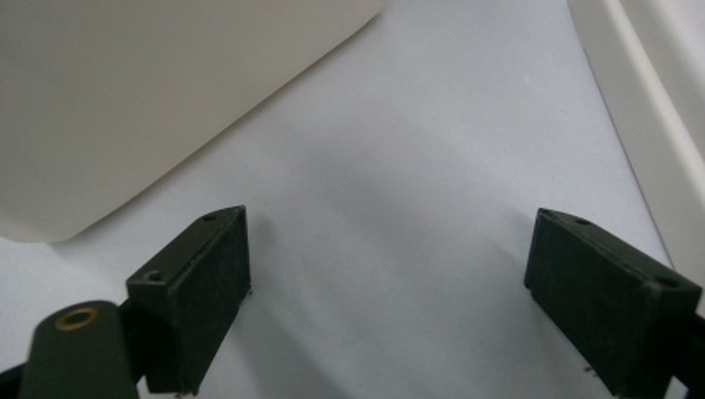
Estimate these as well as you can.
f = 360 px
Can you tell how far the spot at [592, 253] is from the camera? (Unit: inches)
approximately 2.7 in

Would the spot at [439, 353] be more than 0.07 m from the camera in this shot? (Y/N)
Y

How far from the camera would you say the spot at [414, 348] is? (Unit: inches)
approximately 4.0 in

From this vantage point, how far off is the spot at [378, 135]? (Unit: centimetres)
approximately 13.4 cm

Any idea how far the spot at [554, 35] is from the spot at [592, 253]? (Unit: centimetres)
approximately 12.4 cm

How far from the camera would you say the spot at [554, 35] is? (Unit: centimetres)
approximately 15.5 cm

